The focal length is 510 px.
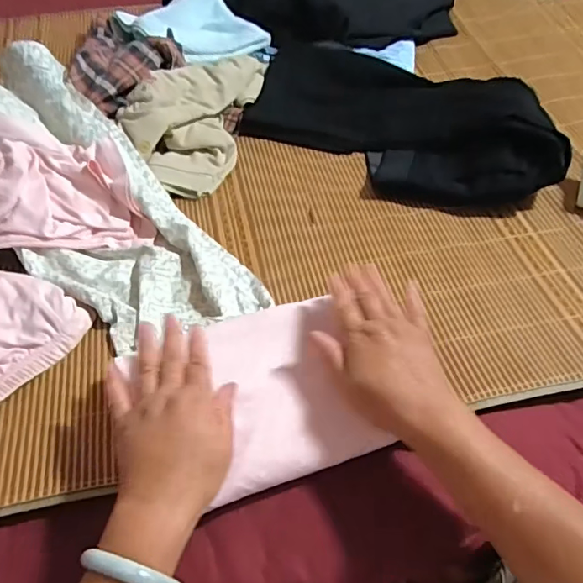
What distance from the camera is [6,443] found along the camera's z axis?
467 mm

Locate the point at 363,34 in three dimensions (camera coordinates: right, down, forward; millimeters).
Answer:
(122, -430, 900)

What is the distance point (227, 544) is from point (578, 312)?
1.464 ft

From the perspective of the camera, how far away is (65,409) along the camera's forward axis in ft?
1.62

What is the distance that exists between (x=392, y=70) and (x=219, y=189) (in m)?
0.36

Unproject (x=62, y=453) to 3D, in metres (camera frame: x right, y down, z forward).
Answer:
(-0.212, 0.151, 0.464)

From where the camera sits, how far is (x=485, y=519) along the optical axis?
0.36 metres

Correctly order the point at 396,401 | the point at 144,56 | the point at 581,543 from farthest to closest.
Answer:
the point at 144,56
the point at 396,401
the point at 581,543

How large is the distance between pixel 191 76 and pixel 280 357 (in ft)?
1.55

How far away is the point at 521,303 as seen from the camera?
1.916 ft

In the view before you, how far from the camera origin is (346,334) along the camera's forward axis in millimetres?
454

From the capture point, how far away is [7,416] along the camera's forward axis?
0.48 m

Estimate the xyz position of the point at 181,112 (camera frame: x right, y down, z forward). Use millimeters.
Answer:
(-153, -245, 732)

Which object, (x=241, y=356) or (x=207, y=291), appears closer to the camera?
(x=241, y=356)

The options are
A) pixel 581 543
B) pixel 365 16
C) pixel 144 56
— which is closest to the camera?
pixel 581 543

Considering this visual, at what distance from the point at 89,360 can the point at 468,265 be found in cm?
44.9

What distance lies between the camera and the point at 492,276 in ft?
2.02

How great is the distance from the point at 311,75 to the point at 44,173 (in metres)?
0.45

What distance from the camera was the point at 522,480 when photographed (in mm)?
356

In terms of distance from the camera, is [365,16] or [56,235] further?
[365,16]

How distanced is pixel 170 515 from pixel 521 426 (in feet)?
1.10

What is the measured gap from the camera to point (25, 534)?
0.42 meters
